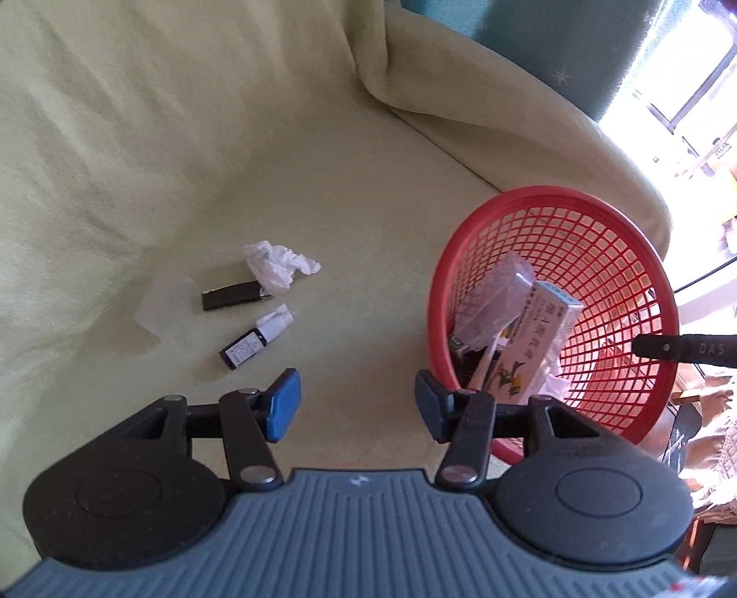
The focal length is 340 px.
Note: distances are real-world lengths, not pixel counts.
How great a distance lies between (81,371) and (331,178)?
1.273 ft

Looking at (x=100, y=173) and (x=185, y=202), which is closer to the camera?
(x=100, y=173)

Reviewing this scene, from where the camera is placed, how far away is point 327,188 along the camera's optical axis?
0.410m

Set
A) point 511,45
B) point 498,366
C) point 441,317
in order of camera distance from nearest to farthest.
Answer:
point 441,317
point 498,366
point 511,45

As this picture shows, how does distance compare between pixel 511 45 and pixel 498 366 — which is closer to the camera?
pixel 498 366

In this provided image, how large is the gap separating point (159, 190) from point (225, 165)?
0.093 m

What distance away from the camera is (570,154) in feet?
1.198

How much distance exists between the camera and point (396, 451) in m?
0.323

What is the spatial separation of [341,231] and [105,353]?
0.311 meters

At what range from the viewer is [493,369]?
0.919 ft

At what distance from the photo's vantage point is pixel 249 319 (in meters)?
0.344

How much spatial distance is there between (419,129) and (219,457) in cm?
51.3

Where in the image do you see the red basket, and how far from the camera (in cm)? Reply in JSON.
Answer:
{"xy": [553, 295], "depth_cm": 22.7}

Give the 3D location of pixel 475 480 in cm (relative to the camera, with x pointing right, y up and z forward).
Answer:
(2.2, -3.6, 6.0)

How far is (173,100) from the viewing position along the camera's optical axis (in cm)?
25.0

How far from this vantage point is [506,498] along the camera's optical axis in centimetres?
5.3

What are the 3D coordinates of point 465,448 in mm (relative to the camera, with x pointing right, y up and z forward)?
(23, -33, 70)

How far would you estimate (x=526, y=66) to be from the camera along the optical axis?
1.175 feet
